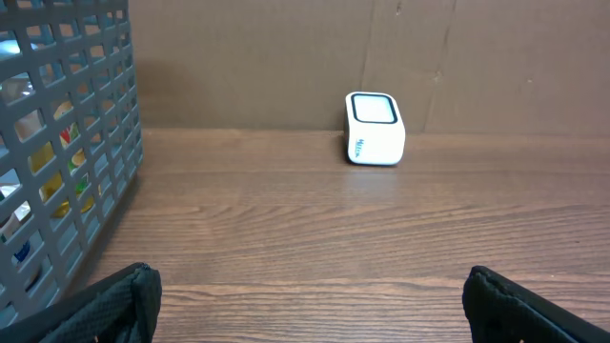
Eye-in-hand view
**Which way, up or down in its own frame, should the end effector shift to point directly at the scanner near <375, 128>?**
down

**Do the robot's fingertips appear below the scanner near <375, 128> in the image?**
yes

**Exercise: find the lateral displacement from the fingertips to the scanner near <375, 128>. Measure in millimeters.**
right: 108 millimeters

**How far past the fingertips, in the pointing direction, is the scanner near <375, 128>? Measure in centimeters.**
39.8 centimeters

